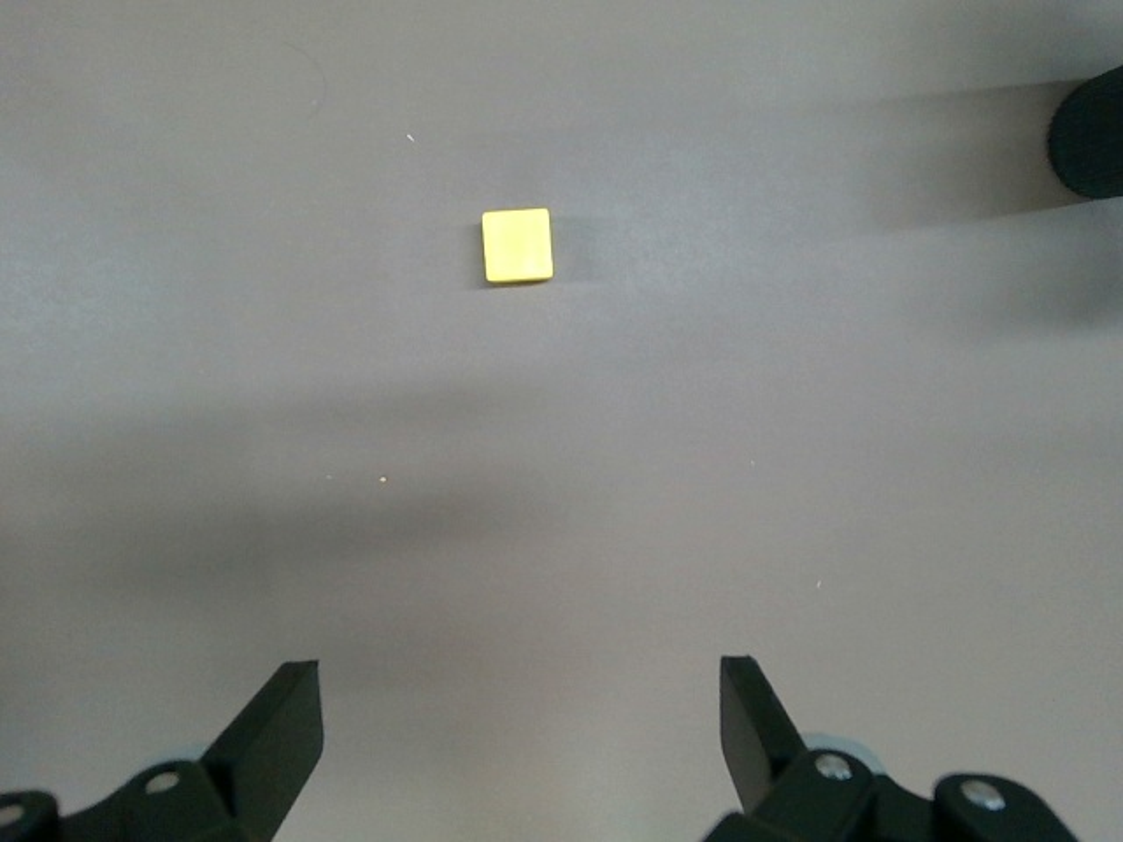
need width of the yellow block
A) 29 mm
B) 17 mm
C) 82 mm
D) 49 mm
D

